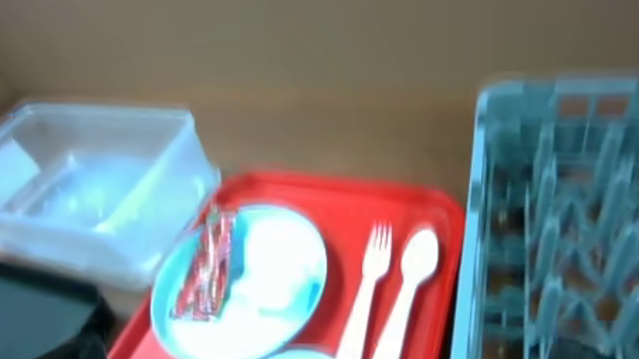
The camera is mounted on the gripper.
[request] Give me the depth of the point at [348, 158]. Roughly is fine.
[reply] approximately 0.58 m
[request] Is it more than 0.5 m from the camera to the point at [239, 95]? Yes or no?
[reply] yes
[request] Has the point at [440, 247] got more than 0.3 m of space between it and the camera? Yes or no?
[reply] yes
